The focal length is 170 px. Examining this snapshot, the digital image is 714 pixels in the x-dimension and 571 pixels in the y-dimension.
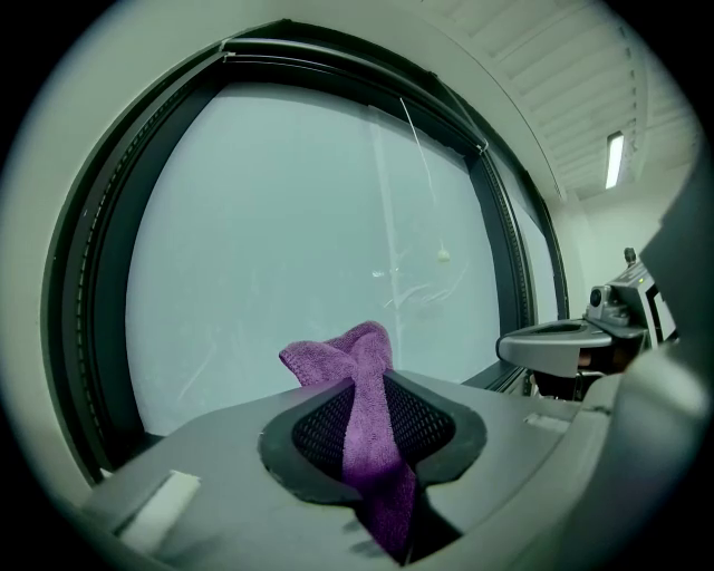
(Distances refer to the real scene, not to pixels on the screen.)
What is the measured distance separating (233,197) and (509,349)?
1.183 feet

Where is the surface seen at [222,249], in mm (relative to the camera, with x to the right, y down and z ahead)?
(-165, -46, 171)

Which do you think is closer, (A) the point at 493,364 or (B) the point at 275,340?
(B) the point at 275,340

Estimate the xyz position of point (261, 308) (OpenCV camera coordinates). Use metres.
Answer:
(-0.115, 0.026, 0.186)

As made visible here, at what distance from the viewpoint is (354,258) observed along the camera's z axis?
0.241 meters

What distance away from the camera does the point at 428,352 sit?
28.0 centimetres

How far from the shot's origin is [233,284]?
6.86 inches

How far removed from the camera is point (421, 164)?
13.27 inches

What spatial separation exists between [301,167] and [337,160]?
0.217 ft

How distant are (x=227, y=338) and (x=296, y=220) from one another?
17.3cm

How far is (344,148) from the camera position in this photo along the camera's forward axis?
0.827ft

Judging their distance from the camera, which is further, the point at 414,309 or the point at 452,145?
the point at 452,145

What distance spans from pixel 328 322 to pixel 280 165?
0.240m

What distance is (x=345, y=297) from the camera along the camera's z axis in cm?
23.0

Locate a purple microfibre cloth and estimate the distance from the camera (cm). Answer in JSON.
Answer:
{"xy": [366, 367], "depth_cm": 9.7}

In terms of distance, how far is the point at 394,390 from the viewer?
3.67 inches

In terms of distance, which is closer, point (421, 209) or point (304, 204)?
point (304, 204)

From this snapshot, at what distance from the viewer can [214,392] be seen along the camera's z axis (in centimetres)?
14.8
